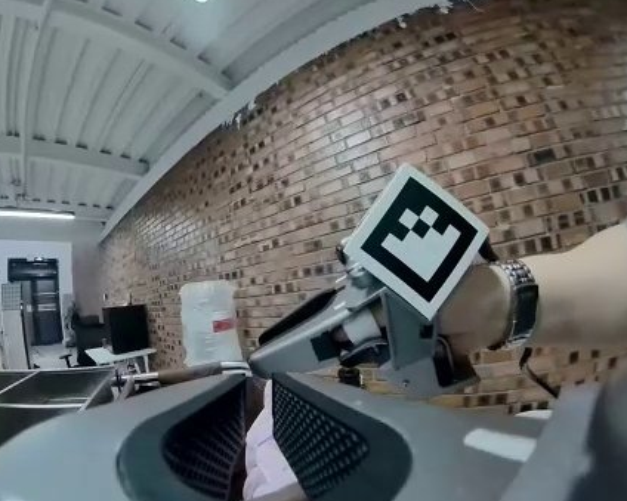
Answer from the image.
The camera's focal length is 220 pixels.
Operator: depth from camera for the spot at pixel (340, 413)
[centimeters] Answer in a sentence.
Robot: The depth of the spot at pixel (340, 413) is 6.7 cm.
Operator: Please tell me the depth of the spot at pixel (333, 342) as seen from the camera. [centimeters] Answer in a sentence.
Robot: The spot at pixel (333, 342) appears at a camera distance of 18.4 cm.
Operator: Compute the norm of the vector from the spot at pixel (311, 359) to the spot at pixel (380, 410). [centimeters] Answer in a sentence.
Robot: As the crow flies, the spot at pixel (311, 359) to the spot at pixel (380, 410) is 11.7 cm.
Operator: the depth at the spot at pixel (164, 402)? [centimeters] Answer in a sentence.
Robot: The range from the camera to the spot at pixel (164, 402) is 5.5 cm.
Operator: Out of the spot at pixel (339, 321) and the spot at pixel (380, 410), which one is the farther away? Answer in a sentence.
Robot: Between the spot at pixel (339, 321) and the spot at pixel (380, 410), the object deeper in the scene is the spot at pixel (339, 321).
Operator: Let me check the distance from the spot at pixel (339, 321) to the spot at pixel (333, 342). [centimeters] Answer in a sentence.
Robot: A straight line from the spot at pixel (339, 321) to the spot at pixel (333, 342) would be 2.0 cm long.
